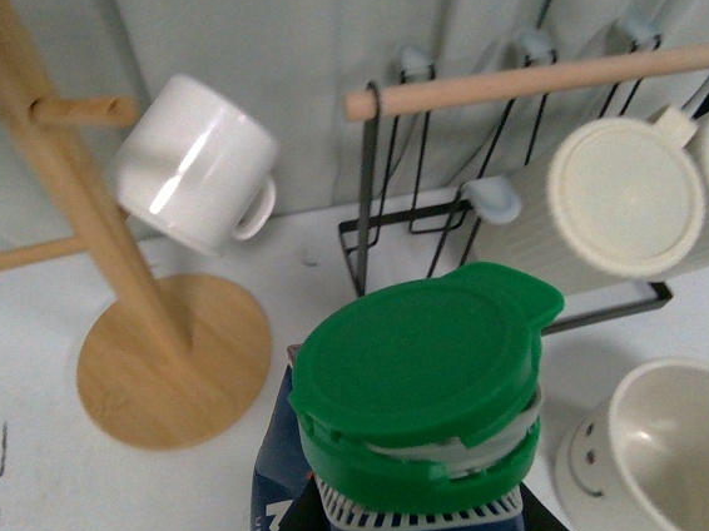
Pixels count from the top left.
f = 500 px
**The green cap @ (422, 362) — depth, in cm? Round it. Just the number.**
6

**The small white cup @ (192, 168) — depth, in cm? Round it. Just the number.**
23

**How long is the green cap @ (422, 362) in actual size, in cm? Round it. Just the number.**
4

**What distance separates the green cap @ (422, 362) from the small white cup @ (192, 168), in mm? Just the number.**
193

